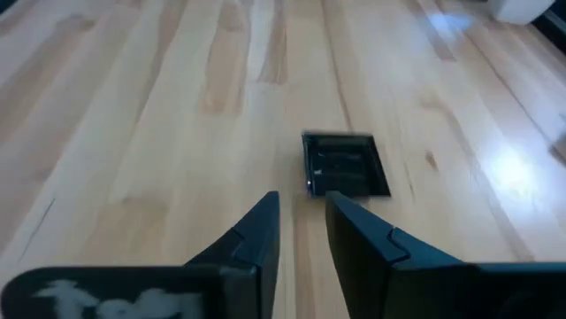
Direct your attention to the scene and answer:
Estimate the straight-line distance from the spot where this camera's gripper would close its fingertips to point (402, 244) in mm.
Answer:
46

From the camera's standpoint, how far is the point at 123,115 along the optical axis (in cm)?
24.8

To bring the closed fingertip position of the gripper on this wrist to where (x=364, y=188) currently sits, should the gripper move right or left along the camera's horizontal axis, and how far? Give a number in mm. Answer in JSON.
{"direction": "right", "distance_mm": 54}

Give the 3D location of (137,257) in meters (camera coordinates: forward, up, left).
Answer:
(0.180, -0.062, 0.090)

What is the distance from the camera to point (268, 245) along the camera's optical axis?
0.237 feet

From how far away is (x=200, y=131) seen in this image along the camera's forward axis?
24.8 cm

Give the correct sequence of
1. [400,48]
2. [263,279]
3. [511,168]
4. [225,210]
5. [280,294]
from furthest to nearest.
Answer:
[400,48] > [511,168] > [225,210] > [280,294] > [263,279]

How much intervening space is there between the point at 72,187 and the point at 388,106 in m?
0.285

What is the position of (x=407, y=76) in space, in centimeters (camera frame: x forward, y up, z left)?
(33.4, 9.4, -14.6)

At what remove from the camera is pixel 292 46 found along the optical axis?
0.345 metres

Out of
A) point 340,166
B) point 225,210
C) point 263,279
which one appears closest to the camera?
point 263,279

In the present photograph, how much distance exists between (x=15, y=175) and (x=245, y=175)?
0.532ft

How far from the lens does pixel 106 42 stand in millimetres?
309

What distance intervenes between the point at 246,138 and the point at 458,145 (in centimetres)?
20.1

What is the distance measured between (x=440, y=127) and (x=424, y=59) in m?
0.119

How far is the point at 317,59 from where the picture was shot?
1.094 feet

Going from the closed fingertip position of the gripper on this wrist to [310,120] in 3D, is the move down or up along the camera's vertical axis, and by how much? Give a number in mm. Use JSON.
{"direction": "up", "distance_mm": 53}

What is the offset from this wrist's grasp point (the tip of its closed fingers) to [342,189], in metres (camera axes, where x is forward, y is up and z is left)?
(0.112, -0.006, -0.036)

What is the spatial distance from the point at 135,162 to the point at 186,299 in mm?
213

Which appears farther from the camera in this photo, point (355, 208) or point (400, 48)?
point (400, 48)

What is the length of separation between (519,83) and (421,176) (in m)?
0.230

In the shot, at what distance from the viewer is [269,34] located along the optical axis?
356 mm

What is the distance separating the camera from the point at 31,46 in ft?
0.948

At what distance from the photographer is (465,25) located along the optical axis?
0.432m

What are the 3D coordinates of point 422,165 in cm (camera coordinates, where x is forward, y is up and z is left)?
(25.3, -0.7, -12.4)

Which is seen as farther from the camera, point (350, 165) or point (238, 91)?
point (238, 91)

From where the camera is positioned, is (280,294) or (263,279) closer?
(263,279)
